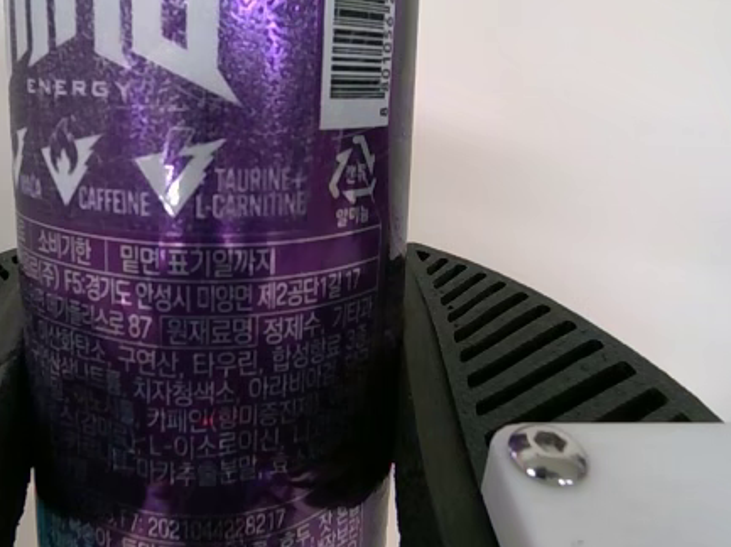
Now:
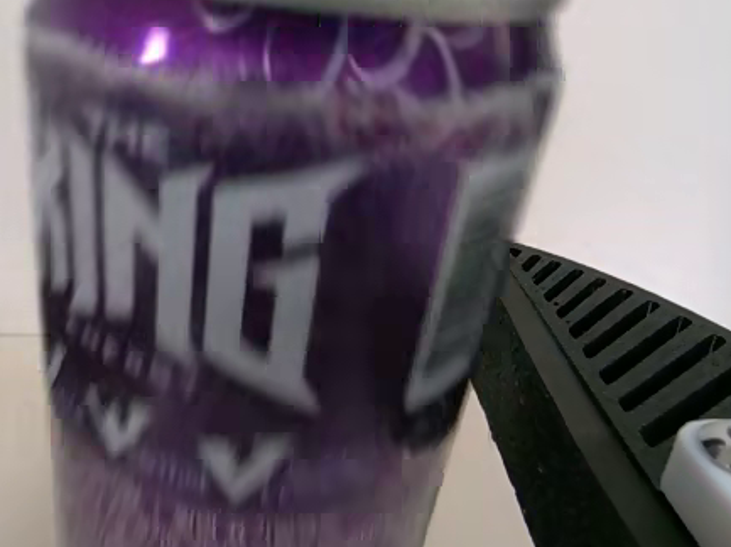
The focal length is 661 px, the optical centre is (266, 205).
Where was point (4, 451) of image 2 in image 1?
hidden
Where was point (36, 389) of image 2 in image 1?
hidden
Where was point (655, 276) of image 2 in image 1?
hidden
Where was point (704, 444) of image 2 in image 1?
on the gripper
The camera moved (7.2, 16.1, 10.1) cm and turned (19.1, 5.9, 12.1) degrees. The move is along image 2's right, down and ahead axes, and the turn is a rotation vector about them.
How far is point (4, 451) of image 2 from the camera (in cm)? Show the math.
Match in image 1: hidden, so can't triangulate
Estimated depth ≈ 19.5 cm
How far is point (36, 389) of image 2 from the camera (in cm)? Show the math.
Match in image 1: hidden, so can't triangulate
Estimated depth ≈ 22.0 cm
